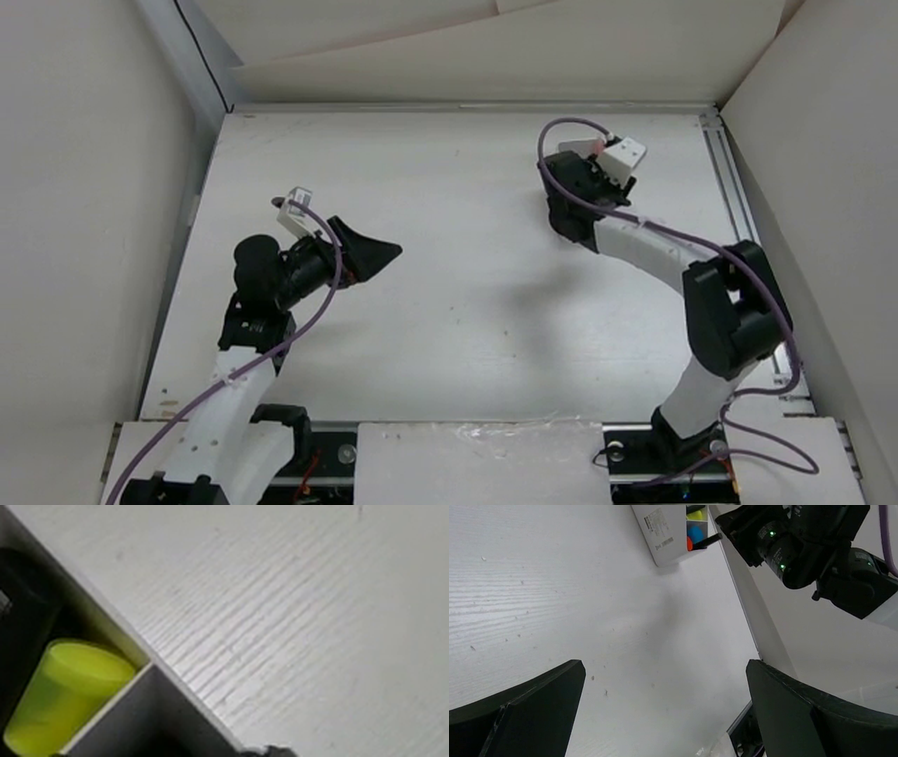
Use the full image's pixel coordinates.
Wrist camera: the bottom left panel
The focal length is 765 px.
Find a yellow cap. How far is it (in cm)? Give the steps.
Position in the image: (64, 694)
Endpoints: (7, 747), (104, 647)
Apparent span = sqrt((104 - 7)^2 + (747 - 647)^2) = 139 px
True span ≈ 3.8 cm
Distance from the camera = focal length * true span / apparent span = 765 * 3.8 / 139 = 20.9 cm
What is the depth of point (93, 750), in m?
0.19
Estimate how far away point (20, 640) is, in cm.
19.0
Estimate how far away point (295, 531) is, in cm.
30.5
